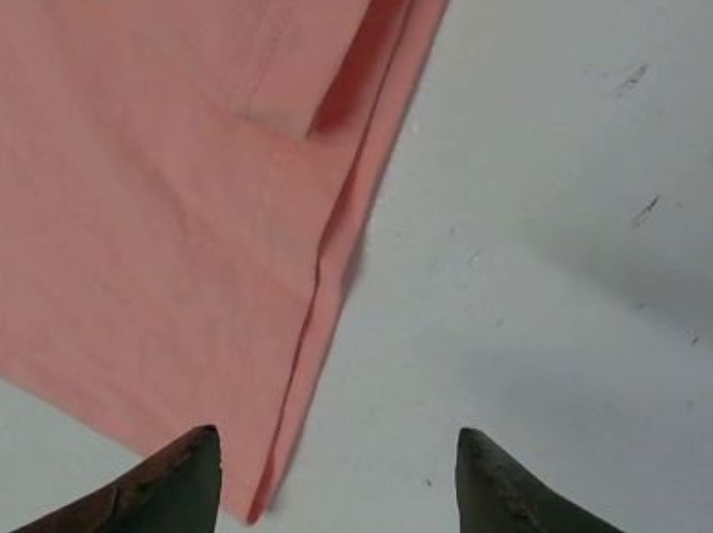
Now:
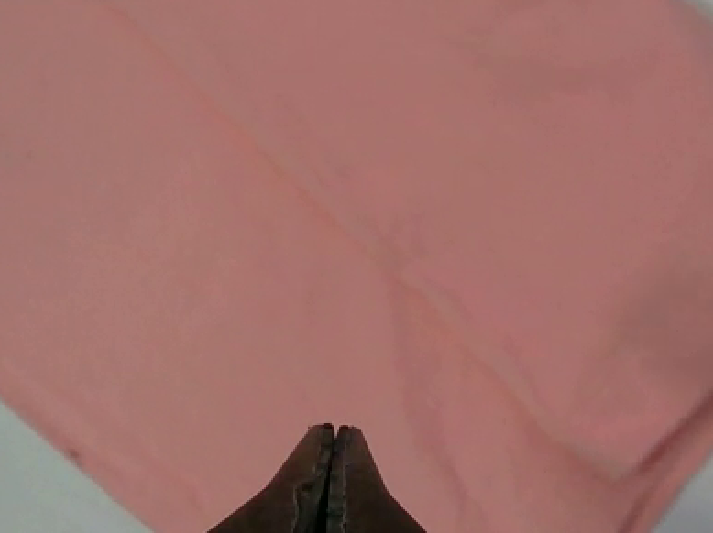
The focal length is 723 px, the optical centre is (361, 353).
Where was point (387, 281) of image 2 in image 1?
out of view
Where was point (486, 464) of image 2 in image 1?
[192, 164]
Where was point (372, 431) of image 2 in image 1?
[72, 157]
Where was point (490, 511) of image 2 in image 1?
[212, 219]
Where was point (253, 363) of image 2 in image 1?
out of view
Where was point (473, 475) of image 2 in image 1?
[184, 180]
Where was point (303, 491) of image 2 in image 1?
on the gripper
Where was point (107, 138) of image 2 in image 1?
out of view
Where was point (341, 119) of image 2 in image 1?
out of view
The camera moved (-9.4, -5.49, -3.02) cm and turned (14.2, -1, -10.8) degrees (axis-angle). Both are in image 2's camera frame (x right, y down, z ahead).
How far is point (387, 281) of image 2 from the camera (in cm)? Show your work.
In image 1: out of view, so can't triangulate
Estimated depth ≈ 28.6 cm
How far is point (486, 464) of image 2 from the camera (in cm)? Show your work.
In image 1: (192, 164)
Lens distortion: small
Corrected for the turn = (192, 164) rotated by (-14.2, 1, 10.8) degrees = (232, 321)
Shift in x = 232 - 486 = -254 px
Pixels from centre = 232 - 361 = -129 px
Depth = (focal length × move right - pixels from centre × move ahead) / shift = (723 × (-9.4) - (-129) × (-3.02)) / (-254) = (-6796.2 - 389.58) / (-254) = -7185.78 / (-254) = 28.3 cm
